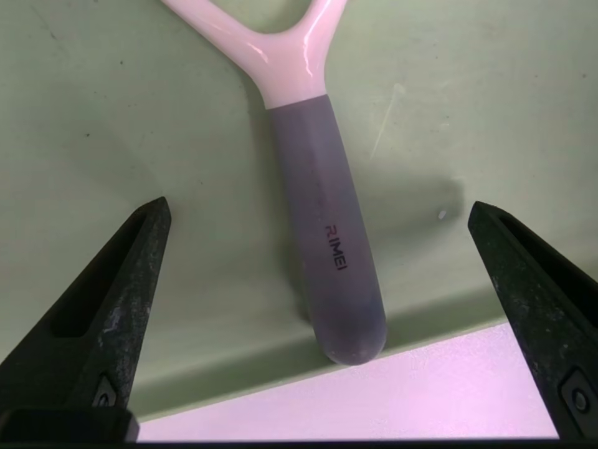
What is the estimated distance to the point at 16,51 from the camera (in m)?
0.106

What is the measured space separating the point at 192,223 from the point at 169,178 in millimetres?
16

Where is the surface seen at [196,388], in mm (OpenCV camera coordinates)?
(-38, 61, 146)

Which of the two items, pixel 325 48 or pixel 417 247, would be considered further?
pixel 417 247

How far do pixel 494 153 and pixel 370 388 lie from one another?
10.0cm

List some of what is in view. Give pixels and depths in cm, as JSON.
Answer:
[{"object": "peeler", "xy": [327, 249], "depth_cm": 11.4}]

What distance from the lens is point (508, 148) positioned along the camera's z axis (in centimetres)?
13.0

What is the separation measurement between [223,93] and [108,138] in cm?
3.6

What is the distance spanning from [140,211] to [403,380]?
12.0 cm

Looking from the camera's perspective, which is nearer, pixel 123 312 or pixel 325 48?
pixel 123 312

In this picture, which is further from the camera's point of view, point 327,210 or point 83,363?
point 327,210

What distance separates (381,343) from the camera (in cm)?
12.8

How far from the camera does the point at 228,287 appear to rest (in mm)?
137

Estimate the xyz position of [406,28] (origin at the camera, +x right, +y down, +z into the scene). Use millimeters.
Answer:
(30, -56, 115)

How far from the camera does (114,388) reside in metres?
0.080

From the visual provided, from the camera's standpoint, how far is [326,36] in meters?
0.105

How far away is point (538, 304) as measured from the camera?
0.292ft

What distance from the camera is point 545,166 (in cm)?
13.4
